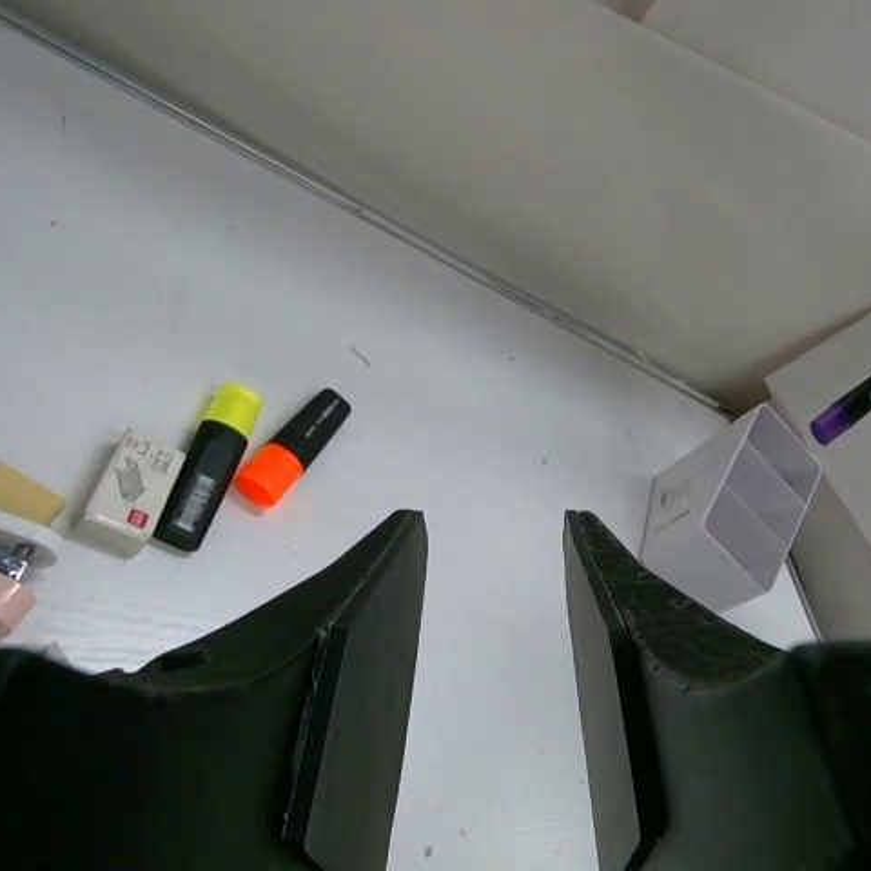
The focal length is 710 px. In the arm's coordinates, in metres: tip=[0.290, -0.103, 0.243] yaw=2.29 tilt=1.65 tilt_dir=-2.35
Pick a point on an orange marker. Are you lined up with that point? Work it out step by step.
Orange marker: at (283, 461)
Where the gripper would land if lowered vertically: (111, 809)
Gap right in the image ≈ 0.016 m
Gap up in the image ≈ 0.182 m
Image right, in the arm's axes = (cos(yaw), sin(yaw)) = (cos(2.29), sin(2.29)) = (-0.659, 0.752)
Image up, in the arm's axes = (-sin(yaw), cos(yaw)) = (-0.752, -0.659)
Move = gap right * image right + gap up * image up = 0.016 * (-0.659, 0.752) + 0.182 * (-0.752, -0.659) = (-0.147, -0.108) m
Goal = tip + move = (0.290, -0.103) + (-0.147, -0.108) = (0.143, -0.211) m
Distance to move = sqrt((-0.147)^2 + (-0.108)^2) = 0.182 m
Lined up (within 0.02 m)? 0.182 >= 0.02, so no
